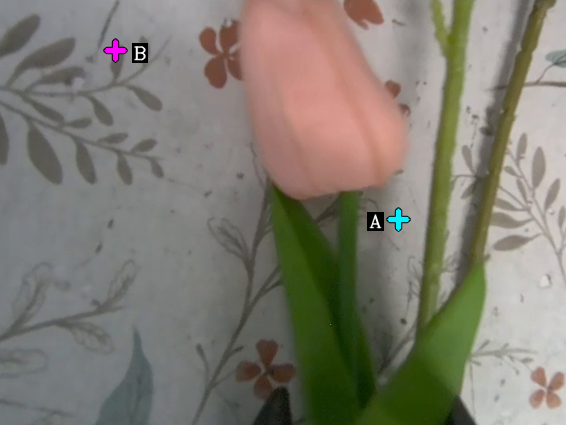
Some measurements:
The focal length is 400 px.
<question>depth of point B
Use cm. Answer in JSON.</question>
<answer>{"result_cm": 10.9}</answer>
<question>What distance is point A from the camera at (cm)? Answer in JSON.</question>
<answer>{"result_cm": 11.0}</answer>
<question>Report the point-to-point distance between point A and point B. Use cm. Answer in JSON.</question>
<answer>{"result_cm": 8.6}</answer>
